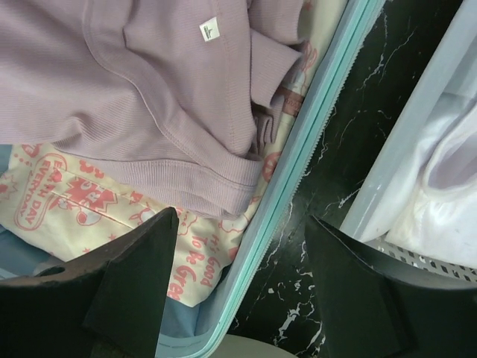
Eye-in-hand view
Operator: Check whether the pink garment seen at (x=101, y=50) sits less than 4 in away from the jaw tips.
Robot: Nope.
